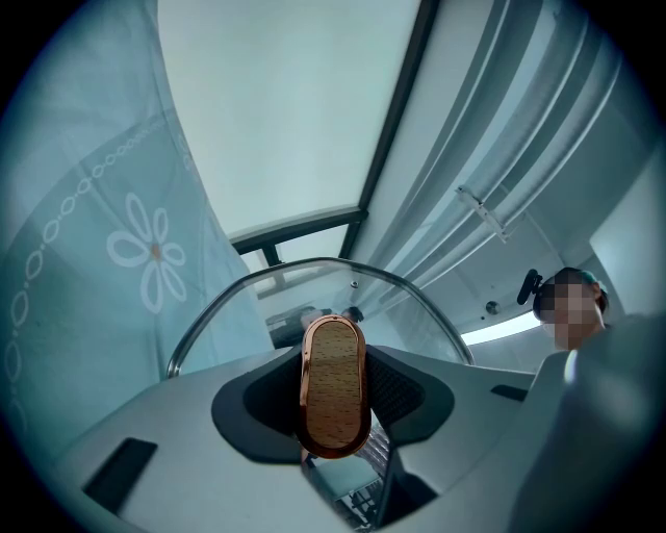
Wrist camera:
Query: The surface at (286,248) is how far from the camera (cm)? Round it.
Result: The depth is 136 cm.
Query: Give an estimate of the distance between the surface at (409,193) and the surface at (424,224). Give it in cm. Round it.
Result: Roughly 34 cm.
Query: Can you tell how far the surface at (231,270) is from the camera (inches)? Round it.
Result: 20 in.
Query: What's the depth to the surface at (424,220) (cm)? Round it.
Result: The surface at (424,220) sits about 112 cm away.
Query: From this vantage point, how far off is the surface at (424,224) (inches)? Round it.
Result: About 45 in.
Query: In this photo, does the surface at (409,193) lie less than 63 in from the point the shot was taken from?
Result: yep
